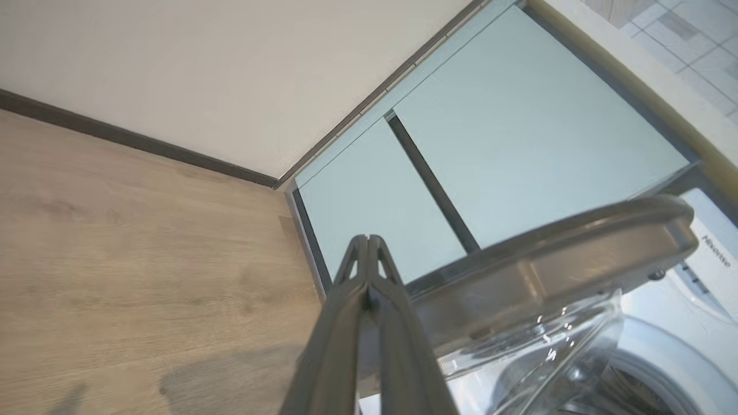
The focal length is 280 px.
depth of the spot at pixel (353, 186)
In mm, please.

833

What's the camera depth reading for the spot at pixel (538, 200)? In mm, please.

561

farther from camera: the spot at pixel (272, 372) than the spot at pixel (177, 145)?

no

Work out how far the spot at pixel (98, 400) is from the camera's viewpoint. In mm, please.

387

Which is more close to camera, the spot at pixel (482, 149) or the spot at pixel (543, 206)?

spot at pixel (543, 206)

